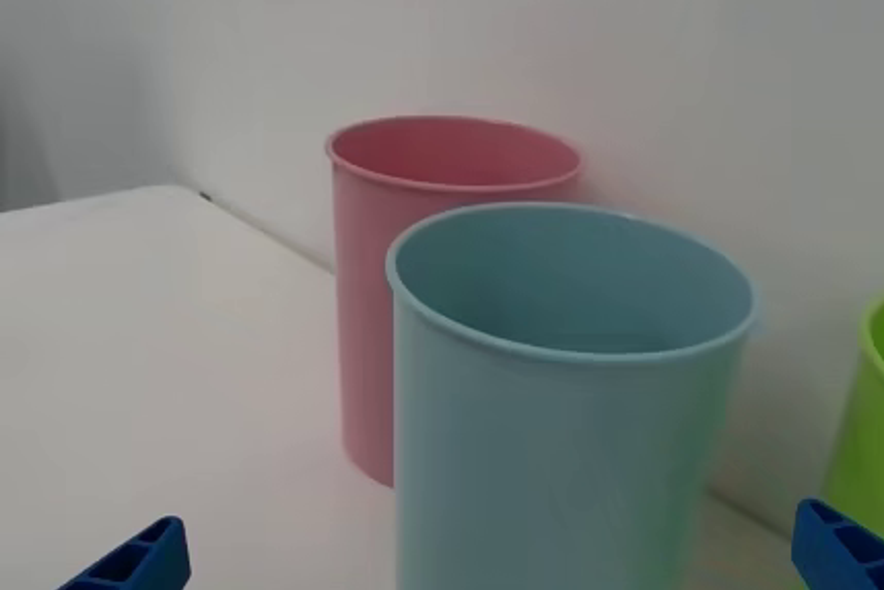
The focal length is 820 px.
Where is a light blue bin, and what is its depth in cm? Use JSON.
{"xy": [557, 423], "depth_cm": 30.3}
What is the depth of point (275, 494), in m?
0.531
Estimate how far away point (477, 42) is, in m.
0.611
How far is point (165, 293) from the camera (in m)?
0.766
